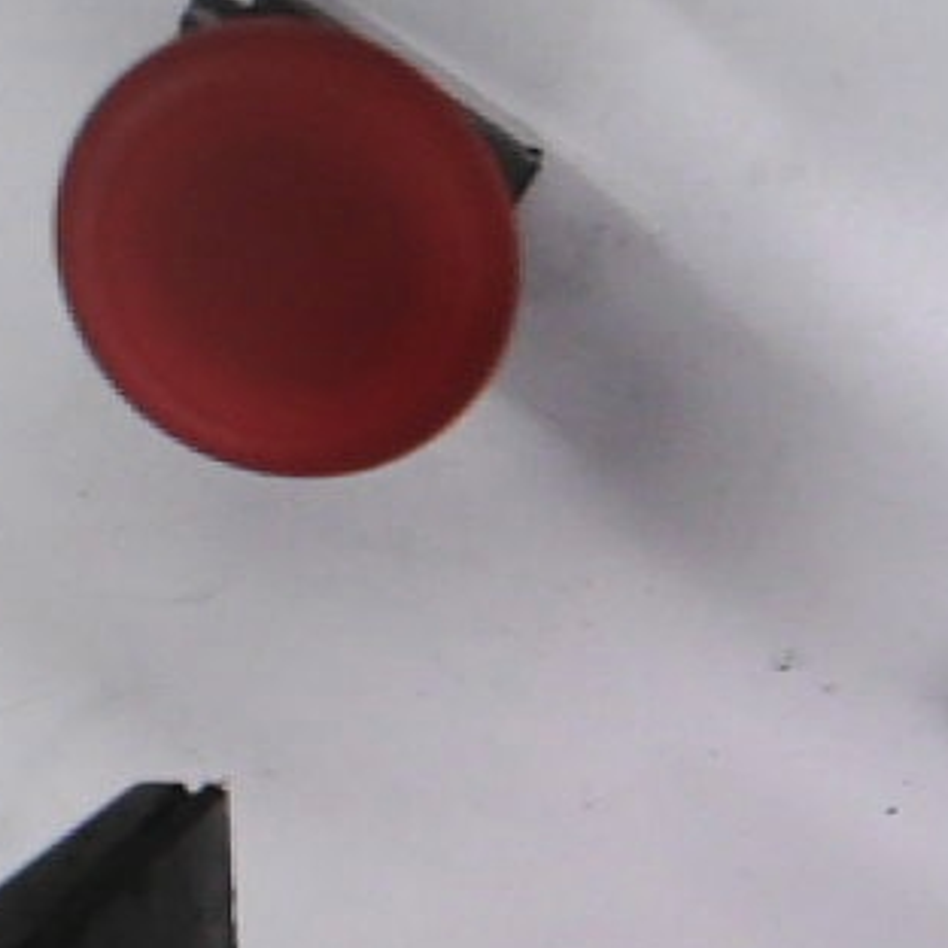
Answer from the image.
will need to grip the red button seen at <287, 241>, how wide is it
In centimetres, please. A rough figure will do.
Around 4 centimetres

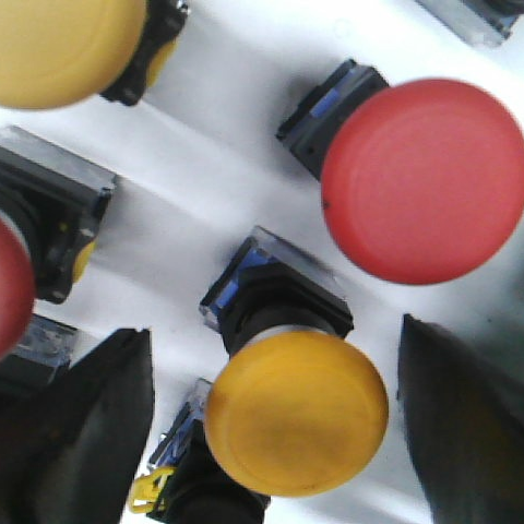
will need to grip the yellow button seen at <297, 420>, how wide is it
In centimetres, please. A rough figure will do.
Around 4 centimetres

